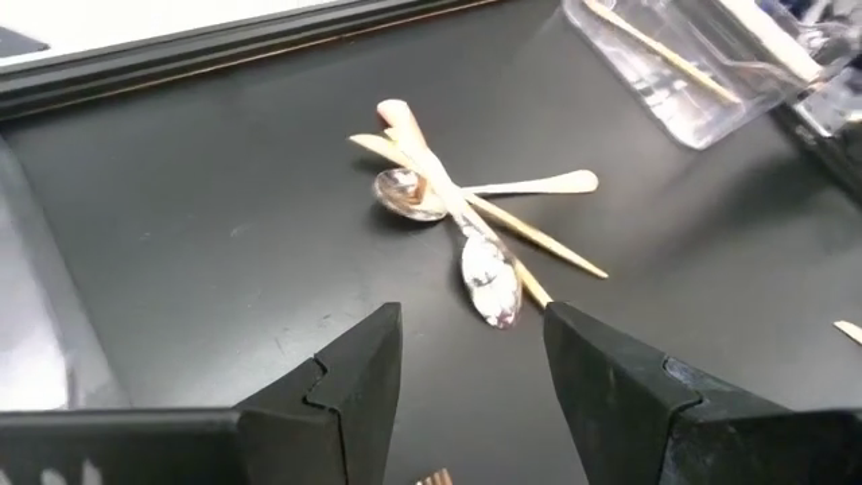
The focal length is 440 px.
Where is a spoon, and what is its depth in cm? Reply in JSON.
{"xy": [492, 282], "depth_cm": 30.5}
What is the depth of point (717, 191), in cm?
43.3
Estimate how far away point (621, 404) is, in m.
0.07
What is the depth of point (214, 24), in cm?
31.9
